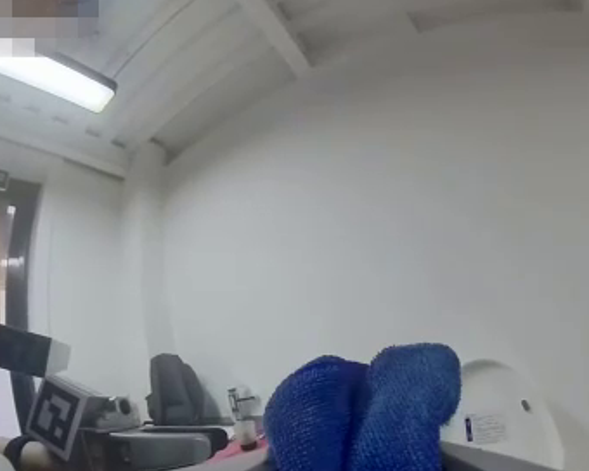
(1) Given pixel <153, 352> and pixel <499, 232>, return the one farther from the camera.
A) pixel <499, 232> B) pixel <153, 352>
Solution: B
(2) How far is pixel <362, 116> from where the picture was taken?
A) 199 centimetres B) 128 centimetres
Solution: B
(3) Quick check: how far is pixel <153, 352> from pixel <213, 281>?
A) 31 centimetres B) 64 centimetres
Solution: B
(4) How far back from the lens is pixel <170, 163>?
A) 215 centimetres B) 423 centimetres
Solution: A
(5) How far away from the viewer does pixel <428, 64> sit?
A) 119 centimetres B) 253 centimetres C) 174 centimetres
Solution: A
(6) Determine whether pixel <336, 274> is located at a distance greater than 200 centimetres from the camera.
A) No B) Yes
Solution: A
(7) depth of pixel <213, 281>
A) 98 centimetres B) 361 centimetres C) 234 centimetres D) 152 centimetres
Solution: D
